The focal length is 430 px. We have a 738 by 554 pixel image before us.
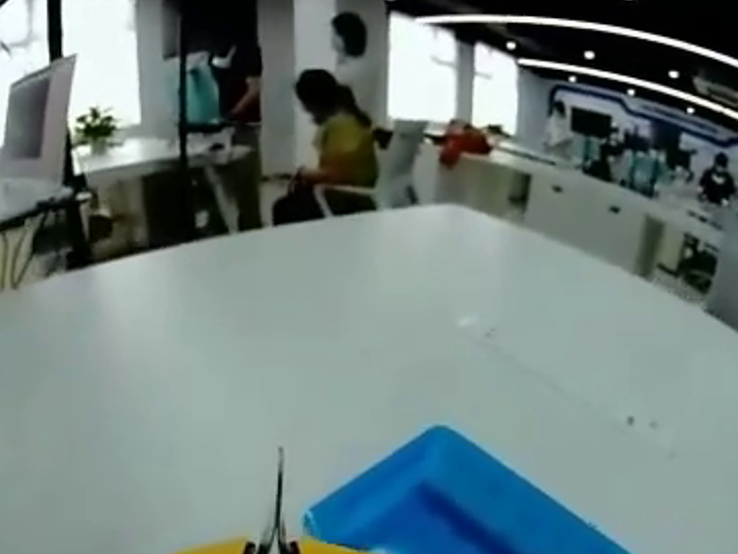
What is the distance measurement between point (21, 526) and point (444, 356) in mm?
411

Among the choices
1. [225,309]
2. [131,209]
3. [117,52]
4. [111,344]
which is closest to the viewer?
[111,344]

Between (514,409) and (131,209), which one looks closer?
(514,409)

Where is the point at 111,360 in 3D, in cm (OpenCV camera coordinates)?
(-25.2, 8.0, 36.6)

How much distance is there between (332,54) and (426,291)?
3.763 metres

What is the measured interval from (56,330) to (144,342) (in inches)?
4.84

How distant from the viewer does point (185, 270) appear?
583 millimetres

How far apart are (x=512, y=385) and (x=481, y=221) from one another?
0.659 meters

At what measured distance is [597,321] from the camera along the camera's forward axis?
577 mm

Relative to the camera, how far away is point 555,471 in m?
0.307

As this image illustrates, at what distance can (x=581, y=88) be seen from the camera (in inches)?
211.55

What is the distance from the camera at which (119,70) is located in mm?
3456

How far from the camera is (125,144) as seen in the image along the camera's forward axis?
2617mm

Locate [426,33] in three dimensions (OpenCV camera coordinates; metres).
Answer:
(0.949, -3.301, 5.218)

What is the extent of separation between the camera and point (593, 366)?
0.461 metres

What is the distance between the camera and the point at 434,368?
1.387ft

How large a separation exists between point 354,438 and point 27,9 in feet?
15.106

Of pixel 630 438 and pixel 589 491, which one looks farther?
pixel 630 438

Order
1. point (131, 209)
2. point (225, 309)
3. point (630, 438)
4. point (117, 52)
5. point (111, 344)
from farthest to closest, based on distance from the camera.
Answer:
1. point (117, 52)
2. point (131, 209)
3. point (225, 309)
4. point (111, 344)
5. point (630, 438)

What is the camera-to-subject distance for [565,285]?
0.693 metres

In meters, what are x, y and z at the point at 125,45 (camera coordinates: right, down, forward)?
(-2.244, -2.443, 3.398)

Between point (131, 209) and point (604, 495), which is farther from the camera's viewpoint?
point (131, 209)

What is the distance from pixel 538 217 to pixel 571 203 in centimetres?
25.3
